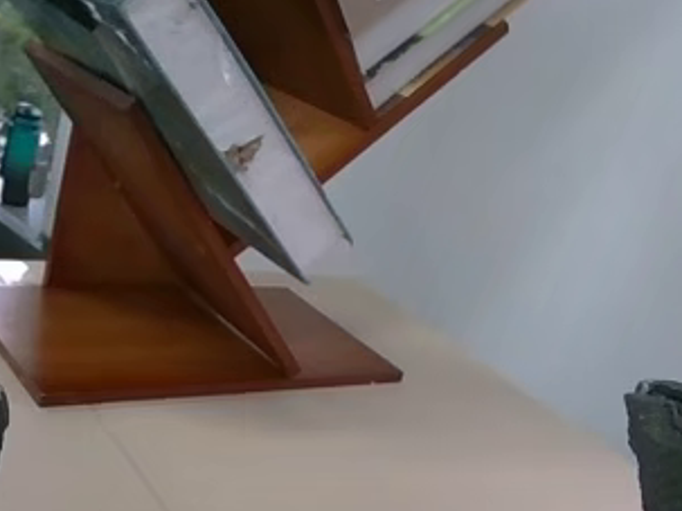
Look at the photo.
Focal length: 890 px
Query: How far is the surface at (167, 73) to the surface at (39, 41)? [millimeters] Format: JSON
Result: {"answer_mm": 189}
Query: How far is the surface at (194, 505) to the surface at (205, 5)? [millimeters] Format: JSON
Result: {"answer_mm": 243}
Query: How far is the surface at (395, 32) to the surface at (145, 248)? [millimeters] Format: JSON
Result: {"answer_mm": 241}
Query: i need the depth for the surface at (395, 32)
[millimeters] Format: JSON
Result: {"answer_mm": 559}
